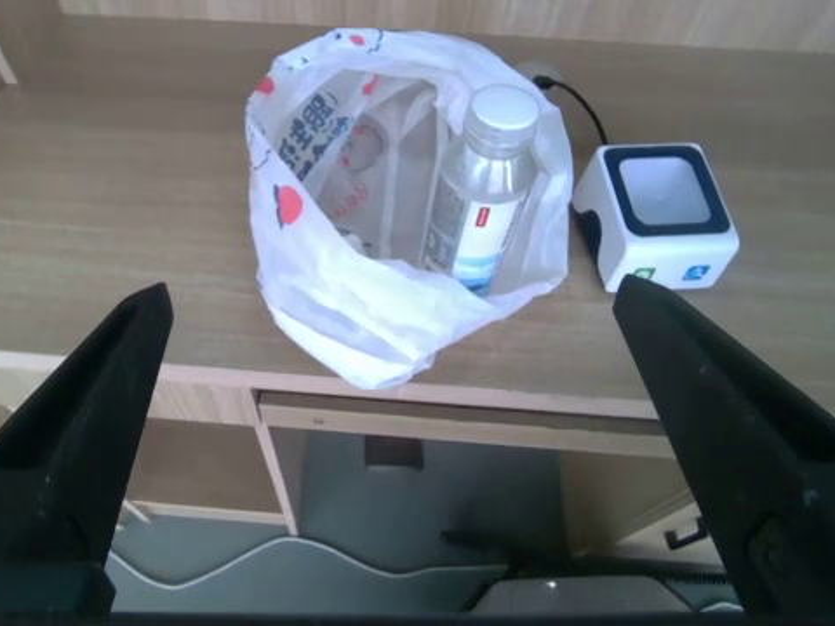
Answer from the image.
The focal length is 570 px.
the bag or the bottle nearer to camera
bottle
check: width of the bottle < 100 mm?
Yep.
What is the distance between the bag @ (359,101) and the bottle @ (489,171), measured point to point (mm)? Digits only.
255
